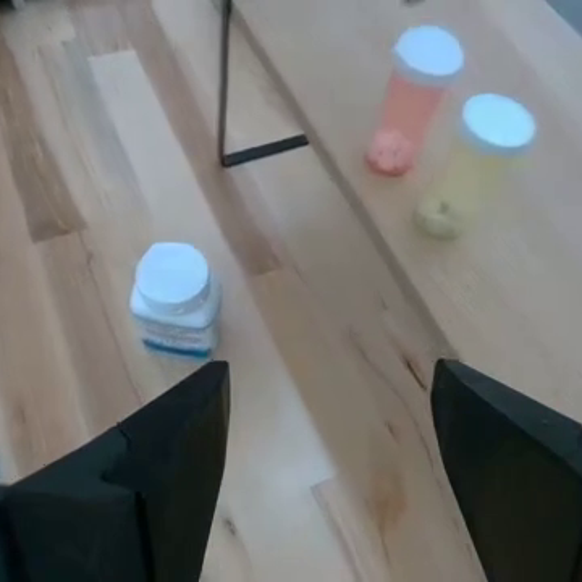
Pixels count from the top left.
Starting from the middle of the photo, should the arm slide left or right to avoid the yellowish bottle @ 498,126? left
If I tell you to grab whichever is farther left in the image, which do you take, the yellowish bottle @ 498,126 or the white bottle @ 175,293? the white bottle
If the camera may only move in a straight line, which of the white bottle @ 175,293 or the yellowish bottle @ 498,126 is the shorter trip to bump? the yellowish bottle
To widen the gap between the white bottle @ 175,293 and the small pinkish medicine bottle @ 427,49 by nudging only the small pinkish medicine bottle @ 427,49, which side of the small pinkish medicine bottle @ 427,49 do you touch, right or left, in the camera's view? left
